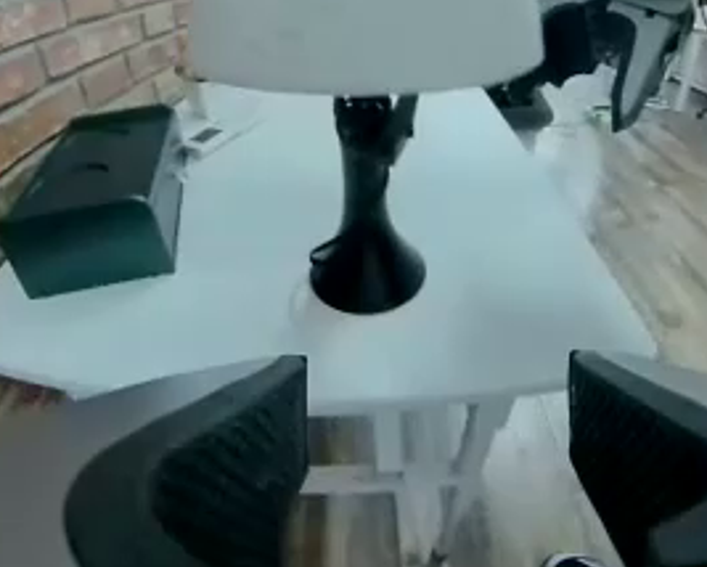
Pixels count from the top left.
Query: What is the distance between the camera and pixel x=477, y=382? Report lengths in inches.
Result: 11 inches.
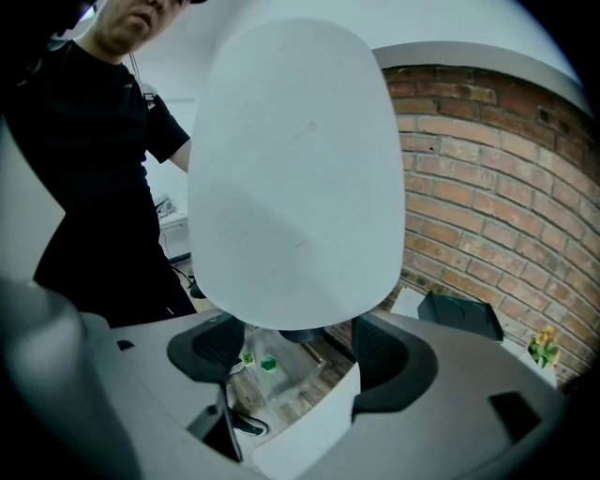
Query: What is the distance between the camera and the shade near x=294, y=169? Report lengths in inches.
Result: 2 inches.
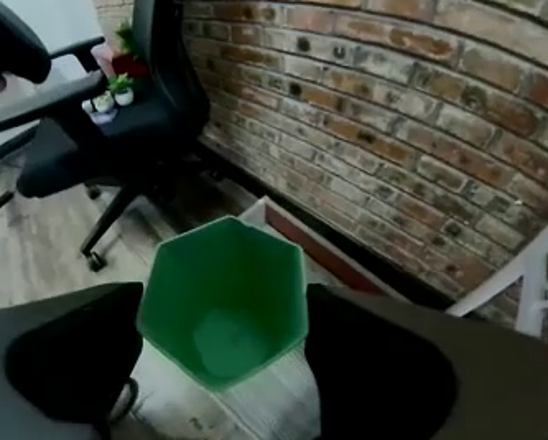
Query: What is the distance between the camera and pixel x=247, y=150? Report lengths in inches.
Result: 34 inches.
